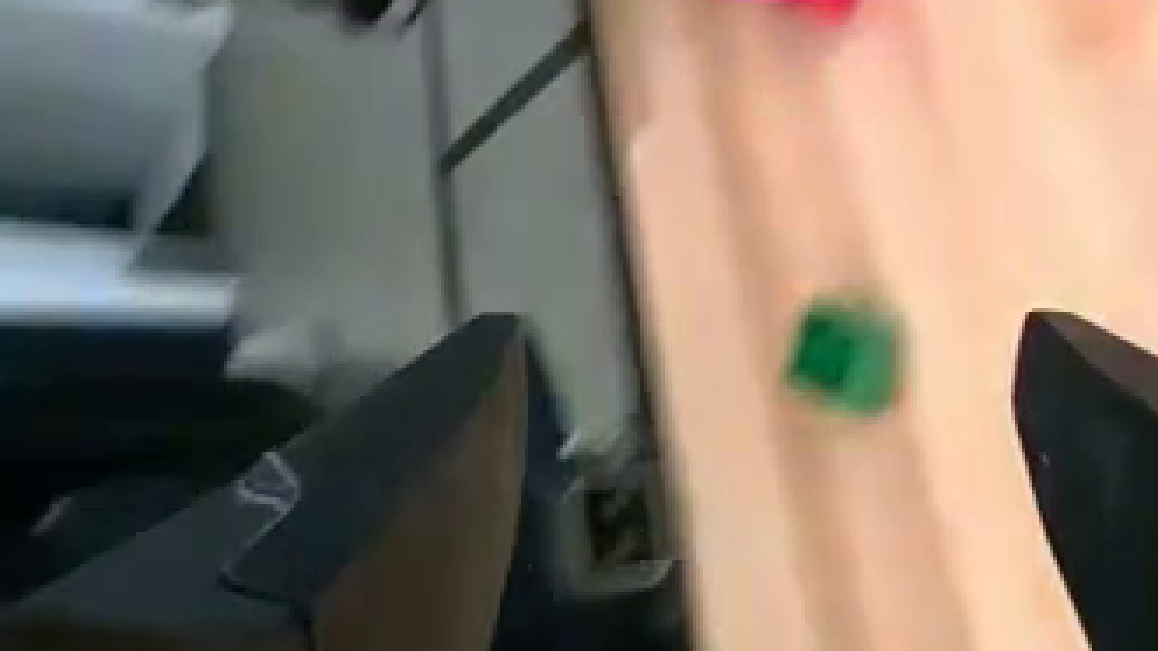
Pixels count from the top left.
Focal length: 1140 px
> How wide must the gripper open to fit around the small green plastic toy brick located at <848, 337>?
About 3.9 cm.
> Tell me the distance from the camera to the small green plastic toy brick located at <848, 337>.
About 40.6 cm.
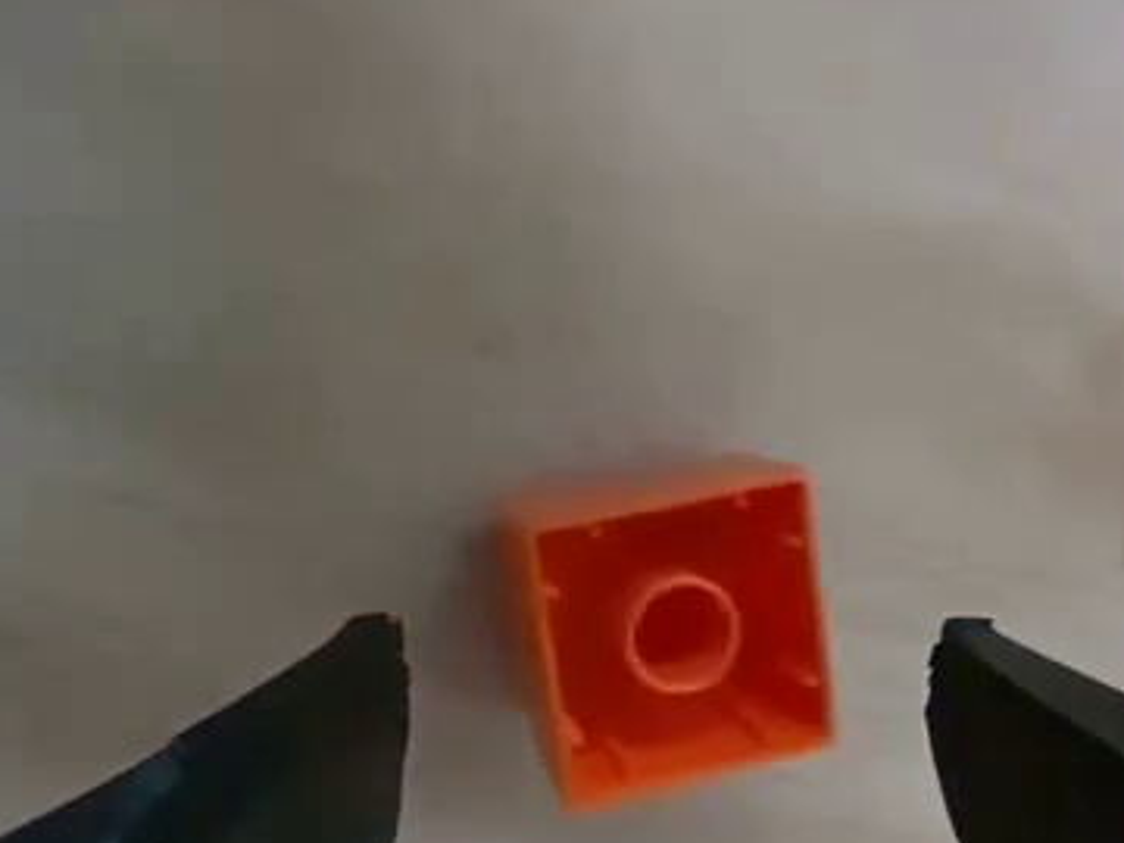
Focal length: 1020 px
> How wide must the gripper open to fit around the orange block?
About 3.2 cm.
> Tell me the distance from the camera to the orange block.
About 11.3 cm.
